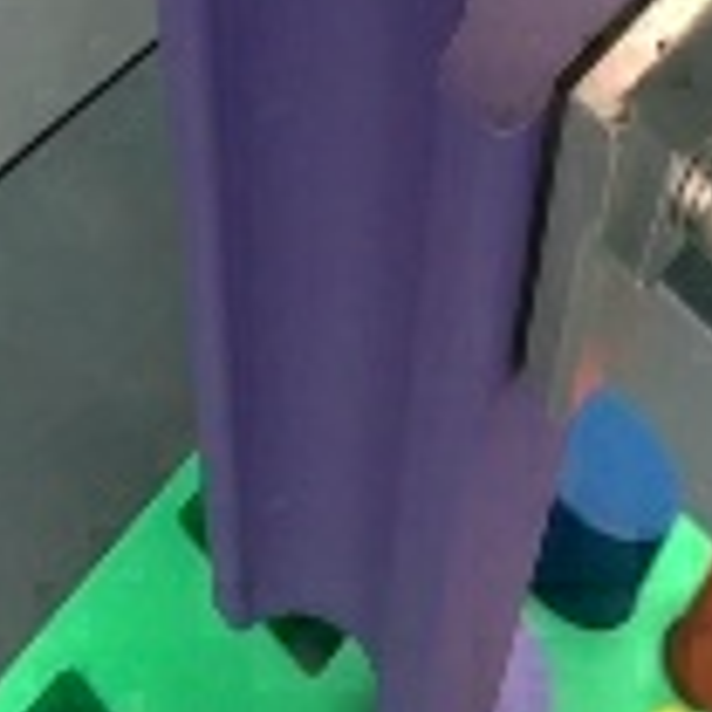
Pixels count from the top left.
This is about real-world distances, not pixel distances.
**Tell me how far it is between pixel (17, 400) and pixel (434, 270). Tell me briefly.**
About 35.6 centimeters, straight-line.

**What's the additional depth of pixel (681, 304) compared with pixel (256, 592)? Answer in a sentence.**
My estimate is 23.9 centimeters.

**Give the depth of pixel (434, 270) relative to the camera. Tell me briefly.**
Depth: 11.8 centimeters.

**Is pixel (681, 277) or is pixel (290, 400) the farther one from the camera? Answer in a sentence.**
Pixel (681, 277) is the more distant one.

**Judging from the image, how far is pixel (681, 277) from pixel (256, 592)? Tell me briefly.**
Straight line: 29.8 centimeters.

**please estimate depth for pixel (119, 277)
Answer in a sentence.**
It's roughly 46.9 centimeters from the lens.

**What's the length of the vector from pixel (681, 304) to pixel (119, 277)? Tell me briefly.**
~25.0 centimeters

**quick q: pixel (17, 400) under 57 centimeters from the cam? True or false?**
True

